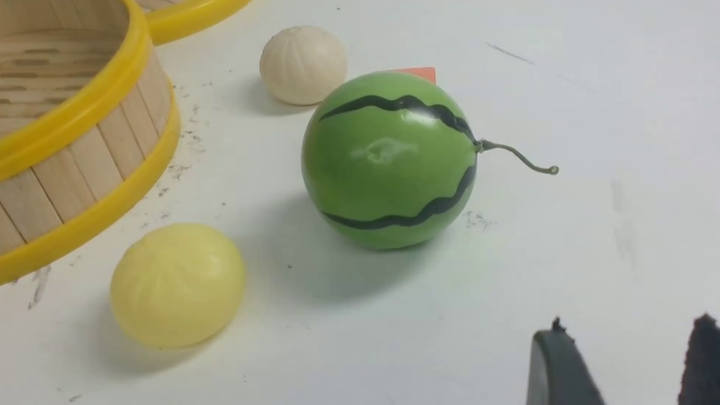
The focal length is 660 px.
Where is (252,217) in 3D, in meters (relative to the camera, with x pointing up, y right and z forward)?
(-0.007, -0.054, 0.333)

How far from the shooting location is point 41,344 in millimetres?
288

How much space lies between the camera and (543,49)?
419mm

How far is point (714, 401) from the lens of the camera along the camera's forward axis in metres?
0.096

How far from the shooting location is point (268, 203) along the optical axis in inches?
13.37

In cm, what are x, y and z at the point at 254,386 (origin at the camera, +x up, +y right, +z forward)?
(-7.2, -4.1, 25.9)

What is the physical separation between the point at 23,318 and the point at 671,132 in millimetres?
329

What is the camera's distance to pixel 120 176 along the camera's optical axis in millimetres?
339

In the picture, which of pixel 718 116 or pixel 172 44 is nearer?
pixel 718 116

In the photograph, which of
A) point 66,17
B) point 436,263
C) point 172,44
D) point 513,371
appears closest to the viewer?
point 513,371

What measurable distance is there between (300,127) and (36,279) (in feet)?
0.524

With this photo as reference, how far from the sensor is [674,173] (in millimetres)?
321

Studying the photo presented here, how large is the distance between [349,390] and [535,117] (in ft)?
0.638

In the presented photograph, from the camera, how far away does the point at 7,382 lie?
10.85 inches

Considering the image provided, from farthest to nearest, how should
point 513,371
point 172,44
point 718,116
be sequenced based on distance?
1. point 172,44
2. point 718,116
3. point 513,371

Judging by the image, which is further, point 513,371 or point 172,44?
point 172,44

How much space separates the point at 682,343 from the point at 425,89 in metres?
0.140

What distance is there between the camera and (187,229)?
27.7 centimetres

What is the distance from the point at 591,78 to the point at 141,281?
27.6 cm

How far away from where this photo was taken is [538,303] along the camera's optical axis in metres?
0.272

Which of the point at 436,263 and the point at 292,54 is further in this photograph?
the point at 292,54

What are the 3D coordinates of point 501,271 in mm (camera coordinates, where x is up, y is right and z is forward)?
(-30, 62, 287)

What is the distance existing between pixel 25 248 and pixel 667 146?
0.319 m
